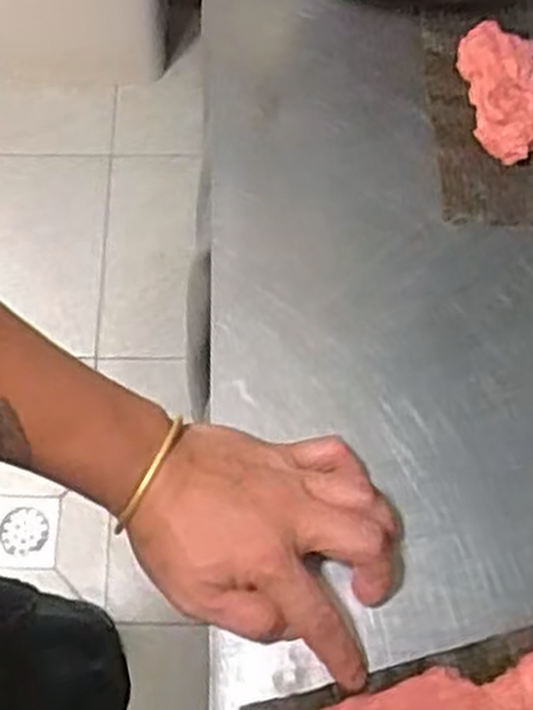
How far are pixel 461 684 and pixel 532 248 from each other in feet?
0.895

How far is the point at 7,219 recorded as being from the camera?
146.8cm

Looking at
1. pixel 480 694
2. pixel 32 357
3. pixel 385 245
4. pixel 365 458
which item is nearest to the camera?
pixel 32 357

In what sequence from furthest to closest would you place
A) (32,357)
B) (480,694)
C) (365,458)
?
1. (365,458)
2. (480,694)
3. (32,357)

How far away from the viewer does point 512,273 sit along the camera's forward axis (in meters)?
0.581

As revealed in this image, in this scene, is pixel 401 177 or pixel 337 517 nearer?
pixel 337 517

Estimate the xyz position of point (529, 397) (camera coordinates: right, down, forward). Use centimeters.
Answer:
(15.8, 2.4, 54.9)

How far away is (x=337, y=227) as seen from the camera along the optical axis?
0.593 metres

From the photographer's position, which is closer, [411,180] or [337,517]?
[337,517]

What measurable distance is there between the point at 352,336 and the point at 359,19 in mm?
272

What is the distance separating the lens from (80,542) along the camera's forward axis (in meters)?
1.305

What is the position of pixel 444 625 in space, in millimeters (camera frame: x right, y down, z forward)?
(95, 143, 502)

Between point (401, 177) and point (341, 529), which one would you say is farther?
point (401, 177)

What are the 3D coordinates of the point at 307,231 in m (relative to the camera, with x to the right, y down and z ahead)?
(0.027, -0.085, 0.590)

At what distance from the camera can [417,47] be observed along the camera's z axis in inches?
25.40

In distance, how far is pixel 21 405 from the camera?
422mm

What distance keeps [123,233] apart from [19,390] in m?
1.051

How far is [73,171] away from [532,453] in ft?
3.827

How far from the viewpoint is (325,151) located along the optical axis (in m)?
0.618

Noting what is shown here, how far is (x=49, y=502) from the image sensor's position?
130.8cm

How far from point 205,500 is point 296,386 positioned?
11.3cm

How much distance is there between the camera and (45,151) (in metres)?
1.541

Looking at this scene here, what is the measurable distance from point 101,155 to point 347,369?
110.5cm
